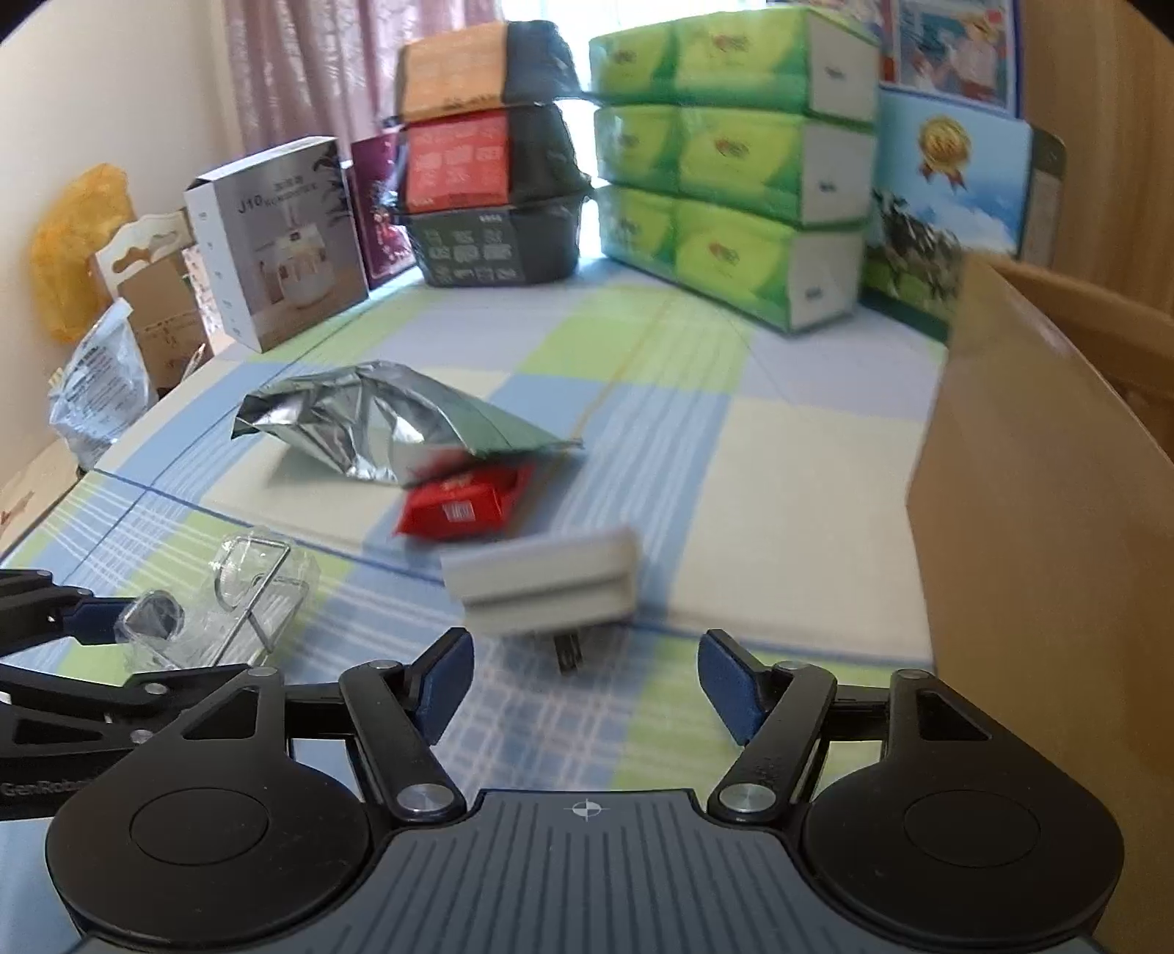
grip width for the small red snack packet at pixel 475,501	3 centimeters
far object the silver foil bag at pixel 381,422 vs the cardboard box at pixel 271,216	the cardboard box
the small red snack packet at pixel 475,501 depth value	23 centimeters
